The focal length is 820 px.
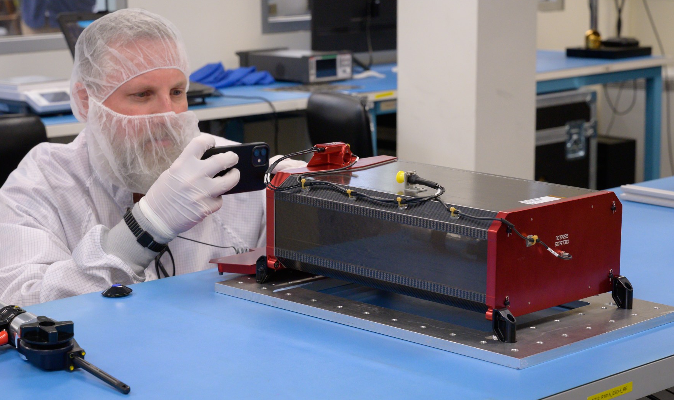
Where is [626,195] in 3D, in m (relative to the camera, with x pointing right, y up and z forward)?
(0.66, 0.01, 1.89)

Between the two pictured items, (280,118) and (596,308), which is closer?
(596,308)

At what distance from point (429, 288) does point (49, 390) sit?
19.4 inches

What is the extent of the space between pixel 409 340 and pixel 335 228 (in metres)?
0.20

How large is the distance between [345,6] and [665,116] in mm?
2027

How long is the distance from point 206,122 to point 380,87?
0.75 meters

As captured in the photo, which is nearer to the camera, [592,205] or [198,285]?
[592,205]

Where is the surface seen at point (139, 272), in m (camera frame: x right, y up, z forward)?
(-0.35, -0.13, 1.46)

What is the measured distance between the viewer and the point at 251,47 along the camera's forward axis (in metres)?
4.11

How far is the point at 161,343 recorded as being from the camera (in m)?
1.11

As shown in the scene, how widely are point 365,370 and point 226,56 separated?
126 inches

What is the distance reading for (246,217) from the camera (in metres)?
1.73

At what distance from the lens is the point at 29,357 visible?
3.41 feet

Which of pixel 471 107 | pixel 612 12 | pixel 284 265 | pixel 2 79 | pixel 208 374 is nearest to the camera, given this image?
pixel 208 374

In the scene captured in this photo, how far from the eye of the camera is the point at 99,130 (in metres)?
1.60

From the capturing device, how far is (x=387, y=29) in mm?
4163

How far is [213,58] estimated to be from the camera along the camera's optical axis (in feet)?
13.0

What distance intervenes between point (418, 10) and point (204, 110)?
89 centimetres

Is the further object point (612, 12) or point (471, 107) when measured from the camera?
point (612, 12)

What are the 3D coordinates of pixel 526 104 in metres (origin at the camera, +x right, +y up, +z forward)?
(0.61, 0.31, 2.68)

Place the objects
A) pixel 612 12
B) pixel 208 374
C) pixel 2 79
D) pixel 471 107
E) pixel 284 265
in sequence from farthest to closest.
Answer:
pixel 612 12
pixel 2 79
pixel 471 107
pixel 284 265
pixel 208 374

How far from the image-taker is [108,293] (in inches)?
51.8

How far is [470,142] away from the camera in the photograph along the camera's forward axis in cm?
260
